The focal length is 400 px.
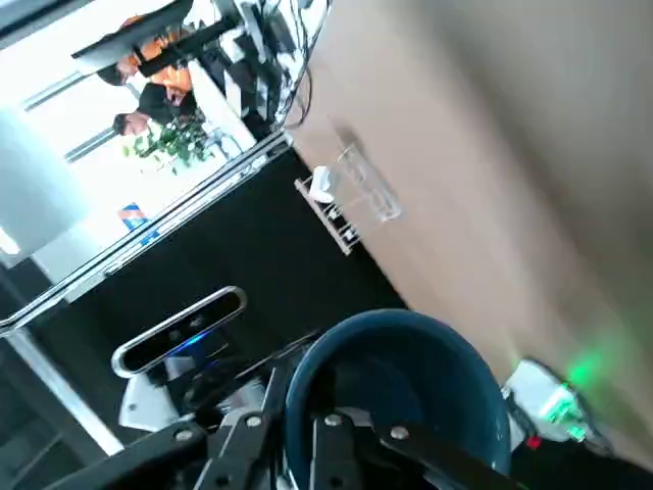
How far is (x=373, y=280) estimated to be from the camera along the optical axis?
1611mm

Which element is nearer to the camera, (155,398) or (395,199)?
(155,398)

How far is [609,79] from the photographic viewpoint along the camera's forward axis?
0.419m

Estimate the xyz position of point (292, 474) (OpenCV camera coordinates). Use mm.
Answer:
(-10, 66, 113)

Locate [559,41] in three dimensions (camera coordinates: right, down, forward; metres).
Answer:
(0.258, -0.229, 0.437)

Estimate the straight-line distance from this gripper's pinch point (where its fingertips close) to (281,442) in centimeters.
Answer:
3.5

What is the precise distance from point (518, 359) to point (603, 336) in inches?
15.13

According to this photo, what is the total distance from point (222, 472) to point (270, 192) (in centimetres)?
150.7

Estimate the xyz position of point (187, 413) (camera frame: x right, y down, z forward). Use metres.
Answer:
(-0.082, 0.097, 0.229)

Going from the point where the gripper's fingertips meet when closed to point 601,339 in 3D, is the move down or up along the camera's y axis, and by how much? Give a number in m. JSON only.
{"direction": "down", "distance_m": 0.113}

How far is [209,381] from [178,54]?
1239 millimetres

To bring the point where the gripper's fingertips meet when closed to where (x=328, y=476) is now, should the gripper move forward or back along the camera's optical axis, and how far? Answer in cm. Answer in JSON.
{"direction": "back", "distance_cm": 7.7}

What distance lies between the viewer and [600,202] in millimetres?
527

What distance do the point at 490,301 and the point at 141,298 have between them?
1.176 m

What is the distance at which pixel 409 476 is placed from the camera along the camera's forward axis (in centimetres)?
9.7

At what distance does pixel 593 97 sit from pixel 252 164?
4.128 feet

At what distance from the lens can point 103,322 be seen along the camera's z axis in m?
1.400

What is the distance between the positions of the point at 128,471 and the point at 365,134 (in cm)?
94.6

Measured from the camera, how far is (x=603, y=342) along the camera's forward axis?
27.99 inches

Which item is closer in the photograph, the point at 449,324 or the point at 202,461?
the point at 202,461

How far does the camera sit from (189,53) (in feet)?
4.029

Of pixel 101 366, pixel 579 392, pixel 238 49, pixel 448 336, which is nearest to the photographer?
pixel 448 336

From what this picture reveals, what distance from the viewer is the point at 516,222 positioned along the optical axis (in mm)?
700

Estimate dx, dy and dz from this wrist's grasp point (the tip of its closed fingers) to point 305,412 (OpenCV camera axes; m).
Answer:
(0.001, -0.002, -0.030)

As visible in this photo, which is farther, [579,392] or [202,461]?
[579,392]

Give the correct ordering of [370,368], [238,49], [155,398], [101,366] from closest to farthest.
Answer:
1. [370,368]
2. [155,398]
3. [238,49]
4. [101,366]

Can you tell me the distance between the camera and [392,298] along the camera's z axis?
162.3cm
